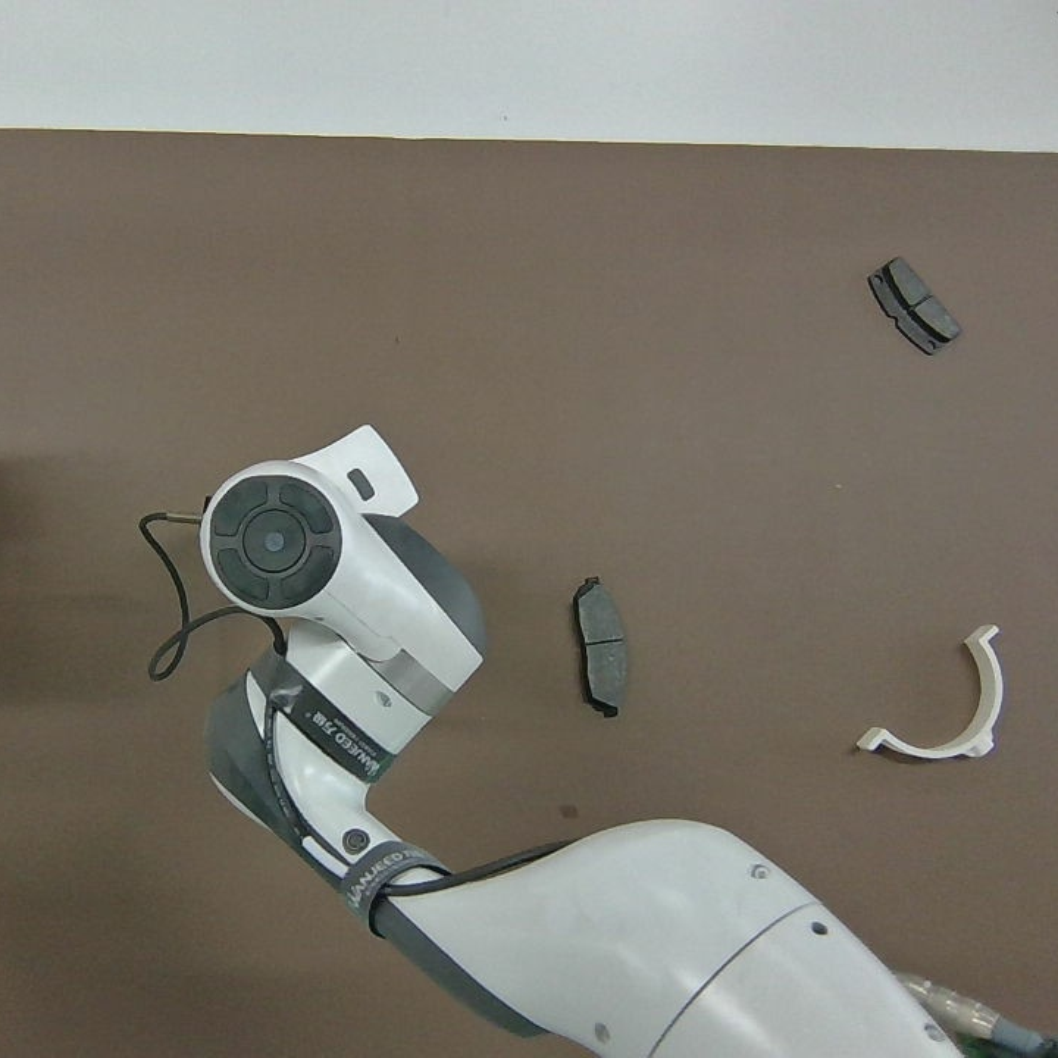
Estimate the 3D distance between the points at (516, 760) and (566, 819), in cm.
6.4
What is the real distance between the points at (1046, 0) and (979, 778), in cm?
74.1
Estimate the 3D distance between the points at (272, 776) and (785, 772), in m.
0.507
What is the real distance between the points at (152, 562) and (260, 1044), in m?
0.407
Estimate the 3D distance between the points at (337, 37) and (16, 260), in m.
0.365
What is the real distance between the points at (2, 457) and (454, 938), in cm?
61.4
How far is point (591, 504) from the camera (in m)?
0.886
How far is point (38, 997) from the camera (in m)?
0.822
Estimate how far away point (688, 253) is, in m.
0.923
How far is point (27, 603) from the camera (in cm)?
86.5
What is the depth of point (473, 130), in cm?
93.5
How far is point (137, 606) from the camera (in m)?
0.866
